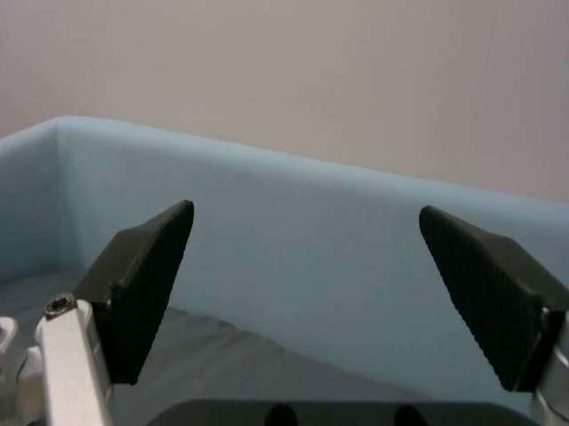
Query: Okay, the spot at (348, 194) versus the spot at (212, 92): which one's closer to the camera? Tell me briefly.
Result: The spot at (348, 194) is the nearer one.
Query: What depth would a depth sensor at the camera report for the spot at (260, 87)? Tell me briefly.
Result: Close to 76.9 centimetres.
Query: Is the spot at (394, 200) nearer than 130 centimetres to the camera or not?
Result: Yep
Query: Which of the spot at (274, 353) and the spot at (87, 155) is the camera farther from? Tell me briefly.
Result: the spot at (87, 155)
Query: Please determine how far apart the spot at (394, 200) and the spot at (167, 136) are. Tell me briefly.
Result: The distance is about 59.3 centimetres.
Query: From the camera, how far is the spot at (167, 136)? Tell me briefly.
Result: Estimated at 78.2 centimetres.
